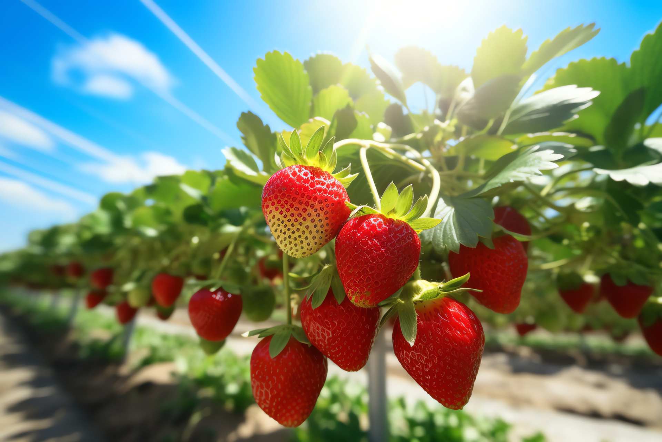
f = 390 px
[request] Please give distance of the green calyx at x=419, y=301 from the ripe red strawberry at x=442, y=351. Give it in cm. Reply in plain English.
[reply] Measured in 3D, the distance from the green calyx at x=419, y=301 to the ripe red strawberry at x=442, y=351 is 2.0 centimeters.
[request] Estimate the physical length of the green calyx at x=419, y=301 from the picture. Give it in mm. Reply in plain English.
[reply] The maximum extent of the green calyx at x=419, y=301 is roughly 40 millimeters.
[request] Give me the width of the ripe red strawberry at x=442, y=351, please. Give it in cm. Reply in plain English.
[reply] The true width of the ripe red strawberry at x=442, y=351 is 3.4 centimeters.
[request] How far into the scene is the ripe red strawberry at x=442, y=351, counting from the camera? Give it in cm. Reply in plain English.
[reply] Measured from the camera, the ripe red strawberry at x=442, y=351 is 14.9 centimeters away.
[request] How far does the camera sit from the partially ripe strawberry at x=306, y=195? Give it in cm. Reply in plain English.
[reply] The partially ripe strawberry at x=306, y=195 lies at roughly 14.3 centimeters from the camera.
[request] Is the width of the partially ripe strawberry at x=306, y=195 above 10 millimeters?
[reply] Yes.
